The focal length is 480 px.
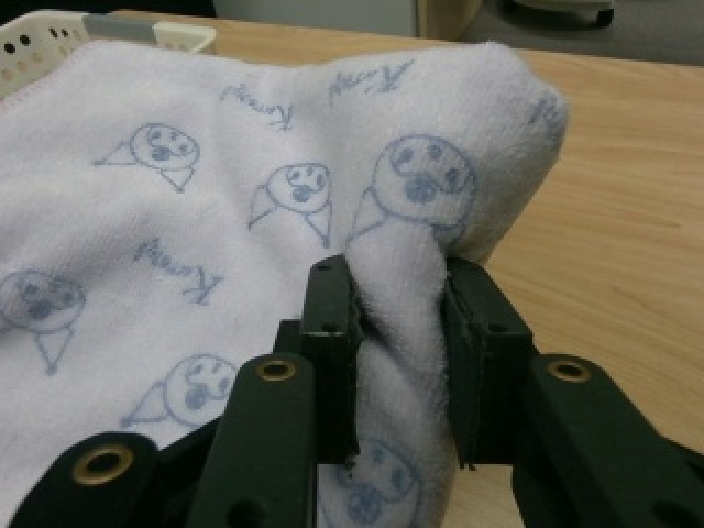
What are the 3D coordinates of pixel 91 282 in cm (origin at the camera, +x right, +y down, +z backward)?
(-5.9, 0.4, -10.7)

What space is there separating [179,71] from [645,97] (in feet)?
1.087

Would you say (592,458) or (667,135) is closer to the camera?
(592,458)

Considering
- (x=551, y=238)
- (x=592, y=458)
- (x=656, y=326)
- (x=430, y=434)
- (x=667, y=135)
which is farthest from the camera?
(x=667, y=135)

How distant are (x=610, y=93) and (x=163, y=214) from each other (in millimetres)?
354

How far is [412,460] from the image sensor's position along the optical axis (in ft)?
0.281

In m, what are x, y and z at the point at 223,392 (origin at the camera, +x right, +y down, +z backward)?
(-0.025, 0.025, -0.093)

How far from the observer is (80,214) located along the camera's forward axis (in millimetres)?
109

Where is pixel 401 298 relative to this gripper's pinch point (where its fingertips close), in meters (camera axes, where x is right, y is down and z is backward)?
(0.001, -0.002, 0.024)

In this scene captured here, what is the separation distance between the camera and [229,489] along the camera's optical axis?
49 mm

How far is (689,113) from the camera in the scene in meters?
0.325

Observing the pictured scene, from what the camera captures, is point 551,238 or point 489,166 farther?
point 551,238

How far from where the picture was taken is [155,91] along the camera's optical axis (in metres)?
0.151

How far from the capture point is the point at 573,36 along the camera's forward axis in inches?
61.40

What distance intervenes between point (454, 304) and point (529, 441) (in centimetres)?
2.5

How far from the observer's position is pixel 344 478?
0.281 feet

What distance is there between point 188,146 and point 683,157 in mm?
302

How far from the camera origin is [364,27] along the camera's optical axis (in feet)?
4.743

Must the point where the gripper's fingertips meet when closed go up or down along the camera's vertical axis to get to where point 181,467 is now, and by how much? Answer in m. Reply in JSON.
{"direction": "down", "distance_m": 0.018}

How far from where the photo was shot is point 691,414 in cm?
19.6

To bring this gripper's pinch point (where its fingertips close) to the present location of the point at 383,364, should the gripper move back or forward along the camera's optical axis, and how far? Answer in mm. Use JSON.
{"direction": "back", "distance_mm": 22}

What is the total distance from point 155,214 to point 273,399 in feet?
0.237

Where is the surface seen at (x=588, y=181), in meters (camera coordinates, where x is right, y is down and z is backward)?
(0.146, -0.051, -0.294)

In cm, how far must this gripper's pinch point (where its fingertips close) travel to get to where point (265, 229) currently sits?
3.3

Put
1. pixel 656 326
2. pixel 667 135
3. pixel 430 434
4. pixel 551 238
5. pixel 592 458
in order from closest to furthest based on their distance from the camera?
pixel 592 458, pixel 430 434, pixel 656 326, pixel 551 238, pixel 667 135

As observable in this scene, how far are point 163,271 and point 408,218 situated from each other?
59 millimetres

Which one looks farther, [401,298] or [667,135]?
[667,135]
